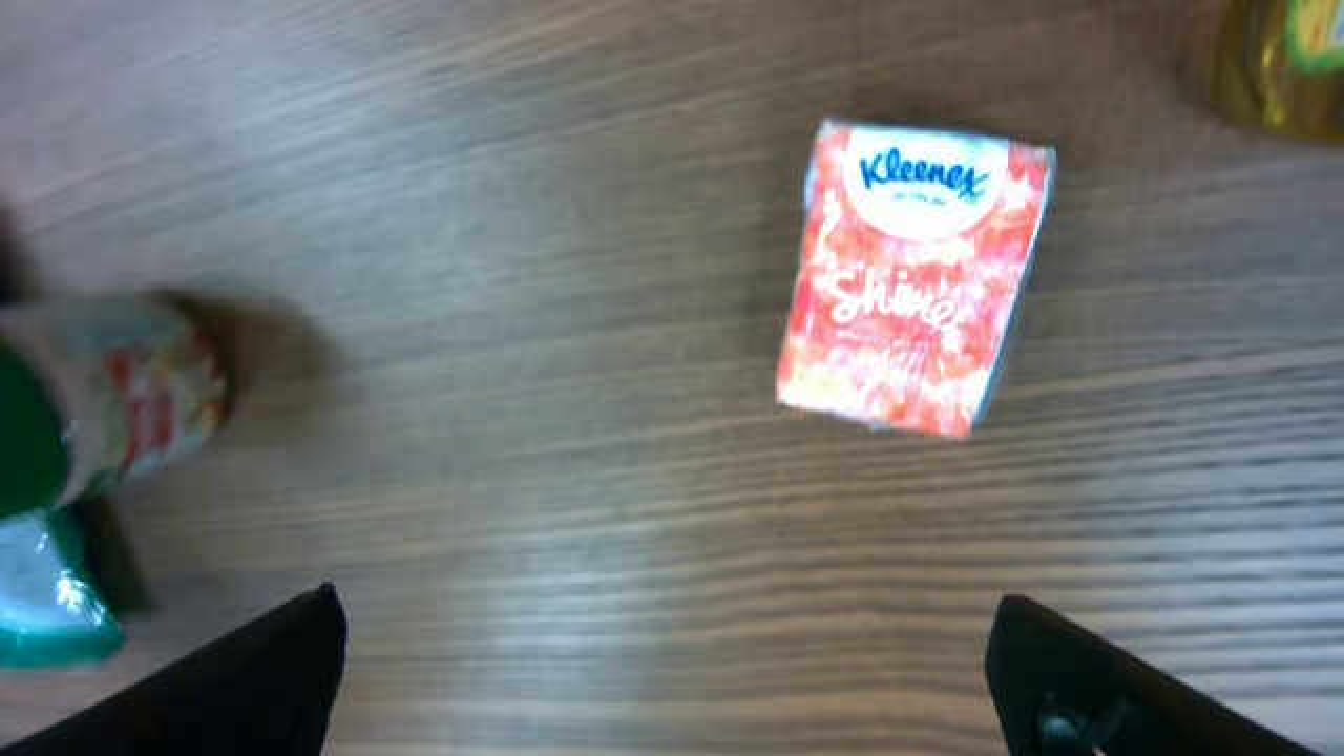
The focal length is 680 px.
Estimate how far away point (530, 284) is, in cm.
22.1
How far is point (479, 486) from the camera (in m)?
0.248
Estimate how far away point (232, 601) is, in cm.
29.8
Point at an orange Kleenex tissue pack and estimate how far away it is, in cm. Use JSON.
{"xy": [927, 198], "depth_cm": 16.0}
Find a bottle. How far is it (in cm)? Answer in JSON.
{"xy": [114, 381], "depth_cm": 22.1}
